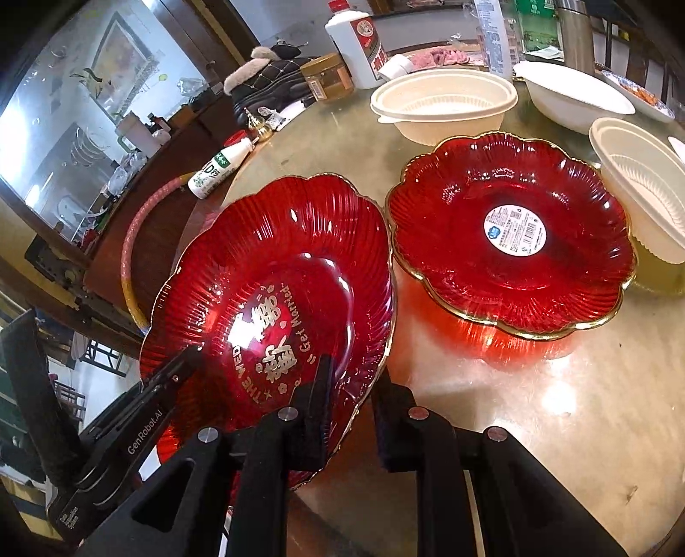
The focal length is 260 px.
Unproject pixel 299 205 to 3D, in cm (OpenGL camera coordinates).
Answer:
(-3.5, 6.2, -17.6)

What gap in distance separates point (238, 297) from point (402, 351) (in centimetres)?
13.2

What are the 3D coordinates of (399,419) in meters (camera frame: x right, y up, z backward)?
(0.016, -0.041, -0.078)

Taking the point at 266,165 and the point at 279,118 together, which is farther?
the point at 279,118

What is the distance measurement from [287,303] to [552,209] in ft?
0.65

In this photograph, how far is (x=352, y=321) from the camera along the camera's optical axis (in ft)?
0.48

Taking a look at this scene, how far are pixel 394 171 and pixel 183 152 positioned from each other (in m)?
1.15

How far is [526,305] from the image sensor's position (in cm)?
10.8

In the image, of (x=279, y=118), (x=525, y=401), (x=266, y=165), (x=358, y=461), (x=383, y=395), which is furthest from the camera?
(x=279, y=118)

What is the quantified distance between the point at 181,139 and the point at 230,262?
1156 mm

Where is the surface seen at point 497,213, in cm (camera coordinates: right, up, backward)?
(9.9, 5.4, -15.1)

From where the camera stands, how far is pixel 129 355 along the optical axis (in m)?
0.87

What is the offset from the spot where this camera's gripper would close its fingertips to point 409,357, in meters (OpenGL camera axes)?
(0.038, -0.006, -0.039)

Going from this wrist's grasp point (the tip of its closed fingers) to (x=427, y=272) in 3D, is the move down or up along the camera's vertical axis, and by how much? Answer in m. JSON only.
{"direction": "up", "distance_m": 0.047}

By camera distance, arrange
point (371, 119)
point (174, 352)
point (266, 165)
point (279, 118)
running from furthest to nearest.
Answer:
point (279, 118), point (266, 165), point (371, 119), point (174, 352)

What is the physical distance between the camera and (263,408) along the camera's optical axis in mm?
152

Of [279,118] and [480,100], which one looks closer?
[480,100]

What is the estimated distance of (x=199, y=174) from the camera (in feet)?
1.28

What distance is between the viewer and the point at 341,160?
29.8cm

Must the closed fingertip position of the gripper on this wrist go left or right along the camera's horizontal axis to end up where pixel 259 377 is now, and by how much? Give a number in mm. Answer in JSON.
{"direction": "left", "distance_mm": 61}

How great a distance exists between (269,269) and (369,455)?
5.98 inches

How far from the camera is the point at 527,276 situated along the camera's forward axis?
4.98 inches

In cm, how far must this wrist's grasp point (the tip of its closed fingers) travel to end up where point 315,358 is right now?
2.9

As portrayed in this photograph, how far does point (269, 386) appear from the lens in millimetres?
156

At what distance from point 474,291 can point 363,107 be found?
15.52 inches

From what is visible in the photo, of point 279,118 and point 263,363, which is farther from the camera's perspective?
point 279,118

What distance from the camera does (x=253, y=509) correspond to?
0.04 meters
